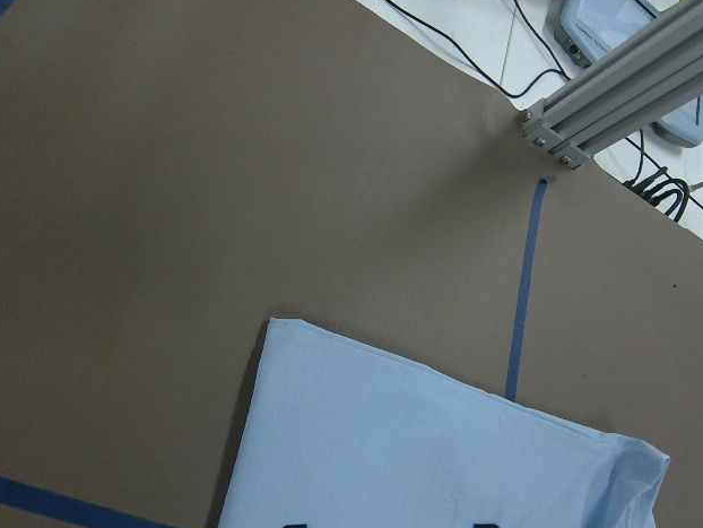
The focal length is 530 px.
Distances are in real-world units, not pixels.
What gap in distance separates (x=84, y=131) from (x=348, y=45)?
0.210 m

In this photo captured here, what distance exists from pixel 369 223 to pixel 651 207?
346 millimetres

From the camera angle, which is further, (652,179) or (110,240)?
(652,179)

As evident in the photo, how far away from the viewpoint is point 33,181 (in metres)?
0.277

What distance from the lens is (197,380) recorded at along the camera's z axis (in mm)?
284

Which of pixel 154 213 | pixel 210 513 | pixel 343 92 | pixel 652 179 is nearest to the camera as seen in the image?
pixel 210 513

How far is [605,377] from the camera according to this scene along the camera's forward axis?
433mm

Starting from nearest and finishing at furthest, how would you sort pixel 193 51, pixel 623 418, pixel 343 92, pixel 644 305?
pixel 193 51 < pixel 343 92 < pixel 623 418 < pixel 644 305

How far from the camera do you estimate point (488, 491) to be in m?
0.348

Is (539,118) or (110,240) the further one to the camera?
(539,118)

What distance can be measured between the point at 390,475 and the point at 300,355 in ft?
0.301

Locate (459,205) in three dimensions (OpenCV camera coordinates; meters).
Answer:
(0.085, -0.046, 0.415)

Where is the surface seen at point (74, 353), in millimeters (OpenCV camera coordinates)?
(-138, 44, 261)

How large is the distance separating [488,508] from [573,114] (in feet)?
1.035

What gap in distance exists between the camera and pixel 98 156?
29.7 centimetres

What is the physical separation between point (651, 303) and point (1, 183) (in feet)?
1.702

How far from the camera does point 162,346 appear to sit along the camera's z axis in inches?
11.09

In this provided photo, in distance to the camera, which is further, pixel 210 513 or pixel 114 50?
pixel 114 50

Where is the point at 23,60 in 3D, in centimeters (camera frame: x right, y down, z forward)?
(-18.3, -11.4, 29.4)

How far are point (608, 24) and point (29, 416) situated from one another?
0.861m

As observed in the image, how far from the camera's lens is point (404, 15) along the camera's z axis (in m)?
0.617

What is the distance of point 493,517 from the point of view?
0.343 m

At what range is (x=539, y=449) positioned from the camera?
14.86 inches
